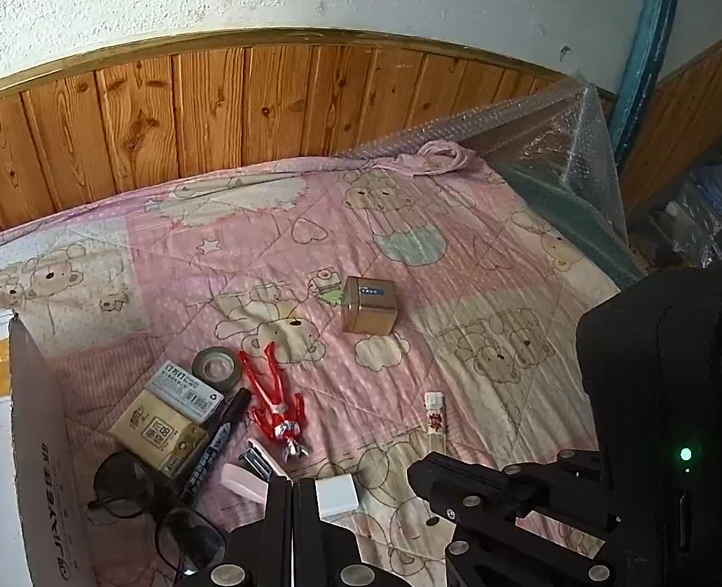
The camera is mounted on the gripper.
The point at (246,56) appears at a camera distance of 47.8 cm.
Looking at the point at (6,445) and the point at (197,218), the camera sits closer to the point at (6,445).
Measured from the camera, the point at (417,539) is 33.1 cm away.
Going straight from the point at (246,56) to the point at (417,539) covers 57.2 cm.
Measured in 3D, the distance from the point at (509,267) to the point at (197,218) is 44.2 cm.
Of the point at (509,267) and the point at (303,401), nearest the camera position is the point at (303,401).
